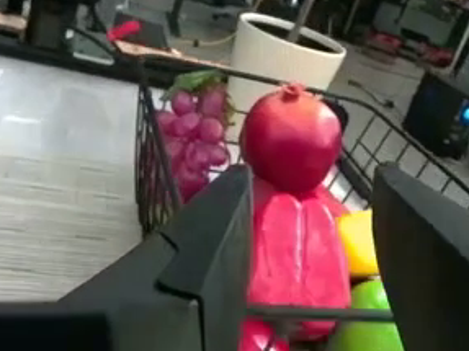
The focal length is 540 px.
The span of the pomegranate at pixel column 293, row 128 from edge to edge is 7.3 cm.
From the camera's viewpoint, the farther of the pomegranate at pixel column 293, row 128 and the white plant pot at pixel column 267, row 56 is the white plant pot.
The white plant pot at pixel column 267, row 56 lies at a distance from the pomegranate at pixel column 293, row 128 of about 19.3 cm.
